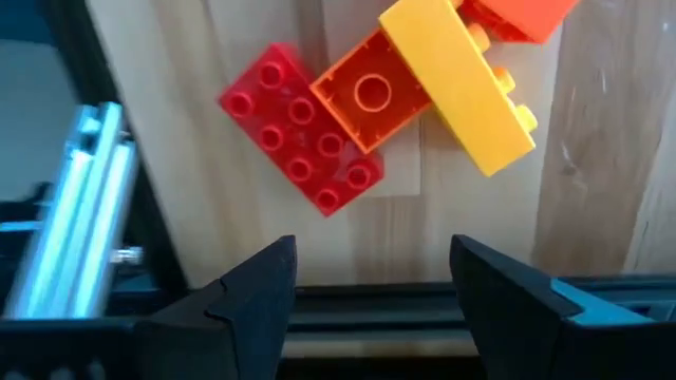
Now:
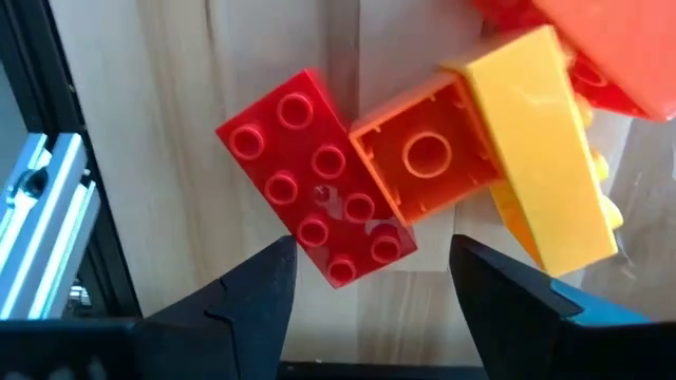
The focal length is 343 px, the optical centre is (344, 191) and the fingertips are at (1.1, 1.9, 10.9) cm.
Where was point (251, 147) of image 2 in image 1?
[243, 107]
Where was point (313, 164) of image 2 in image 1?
[290, 114]
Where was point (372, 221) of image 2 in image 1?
[342, 153]
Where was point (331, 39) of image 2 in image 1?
[301, 10]
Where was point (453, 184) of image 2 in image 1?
[398, 113]
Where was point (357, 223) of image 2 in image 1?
[331, 157]
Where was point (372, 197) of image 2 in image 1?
[338, 134]
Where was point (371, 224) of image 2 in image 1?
[342, 156]
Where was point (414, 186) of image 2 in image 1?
[368, 119]
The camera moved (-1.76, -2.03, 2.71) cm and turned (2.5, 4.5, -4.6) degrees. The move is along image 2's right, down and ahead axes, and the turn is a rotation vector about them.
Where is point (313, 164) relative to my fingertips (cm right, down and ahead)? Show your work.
Match in image 1: (290, 114)
Lens distortion: small
Corrected for the turn = (290, 114) rotated by (-2.5, -4.5, 4.6) degrees = (268, 123)
Disparity in x = 268 − 313 = -45 px
Pixels from centre = 268 − 344 = -76 px
Depth = (focal length × move right − pixels from centre × move ahead) ÷ disparity = (343 × (-1.76) − (-76) × 2.71) ÷ (-45) = (-603.68 − (-205.96)) ÷ (-45) = -397.72 ÷ (-45) = 8.8 cm
Right of the camera = (x − centre x) × depth ÷ focal length = (313 − 344) × 8.8 ÷ 343 = -0.8 cm
Down from the camera = (y − centre y) × depth ÷ focal length = (164 − 191) × 8.8 ÷ 343 = -0.7 cm
Offset = (right, down, depth) − fingertips = (-0.8, -0.7, 8.8) − (1.1, 1.9, 10.9) = (-1.9, -2.6, -2.1) cm
Between the fingers? no
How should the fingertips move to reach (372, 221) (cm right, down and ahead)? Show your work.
Match in image 1: (342, 153)
Lens distortion: small
Corrected for the turn = (342, 153) rotated by (-2.5, -4.5, 4.6) degrees = (318, 167)
Disparity in x = 318 − 372 = -54 px
Pixels from centre = 318 − 344 = -26 px
Depth = (focal length × move right − pixels from centre × move ahead) ÷ disparity = (343 × (-1.76) − (-26) × 2.71) ÷ (-54) = (-603.68 − (-70.46)) ÷ (-54) = -533.22 ÷ (-54) = 9.9 cm
Right of the camera = (x − centre x) × depth ÷ focal length = (372 − 344) × 9.9 ÷ 343 = 0.8 cm
Down from the camera = (y − centre y) × depth ÷ focal length = (221 − 191) × 9.9 ÷ 343 = 0.9 cm
Offset = (right, down, depth) − fingertips = (0.8, 0.9, 9.9) − (1.1, 1.9, 10.9) = (-0.3, -1.0, -1.0) cm
Between the fingers? maybe
